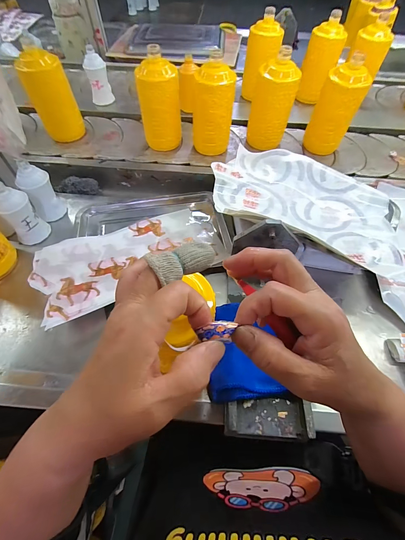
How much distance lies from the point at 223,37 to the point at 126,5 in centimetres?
136.7

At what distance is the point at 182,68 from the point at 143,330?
0.699 m

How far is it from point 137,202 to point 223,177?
0.618 feet

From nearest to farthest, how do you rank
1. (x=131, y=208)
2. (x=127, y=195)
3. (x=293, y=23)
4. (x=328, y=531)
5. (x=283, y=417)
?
(x=328, y=531) → (x=283, y=417) → (x=131, y=208) → (x=127, y=195) → (x=293, y=23)

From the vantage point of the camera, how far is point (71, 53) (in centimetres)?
88.9

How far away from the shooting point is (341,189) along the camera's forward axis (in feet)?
1.661

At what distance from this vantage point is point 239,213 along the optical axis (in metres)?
0.371

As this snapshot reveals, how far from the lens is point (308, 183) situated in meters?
0.521

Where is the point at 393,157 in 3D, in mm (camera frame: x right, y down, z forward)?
(481, -284, 637)

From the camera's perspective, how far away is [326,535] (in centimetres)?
19.4

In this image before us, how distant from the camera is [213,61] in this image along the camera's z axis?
48.8cm

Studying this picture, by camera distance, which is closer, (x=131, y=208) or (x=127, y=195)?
(x=131, y=208)

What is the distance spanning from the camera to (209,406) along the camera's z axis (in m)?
0.338

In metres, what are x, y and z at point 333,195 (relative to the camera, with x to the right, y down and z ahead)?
(0.262, -0.149, 0.506)

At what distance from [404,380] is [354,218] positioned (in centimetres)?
28.1

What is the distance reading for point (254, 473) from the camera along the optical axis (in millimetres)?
302

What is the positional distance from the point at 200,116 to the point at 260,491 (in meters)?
0.634

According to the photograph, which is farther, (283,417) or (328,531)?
(283,417)

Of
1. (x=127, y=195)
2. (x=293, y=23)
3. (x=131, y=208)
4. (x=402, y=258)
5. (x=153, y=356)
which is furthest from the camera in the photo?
(x=293, y=23)

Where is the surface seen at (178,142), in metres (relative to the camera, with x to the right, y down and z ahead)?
(-0.060, -0.316, 0.625)

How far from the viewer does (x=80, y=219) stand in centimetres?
51.3

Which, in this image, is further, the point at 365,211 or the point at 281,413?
the point at 365,211

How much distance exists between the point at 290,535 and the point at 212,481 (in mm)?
102
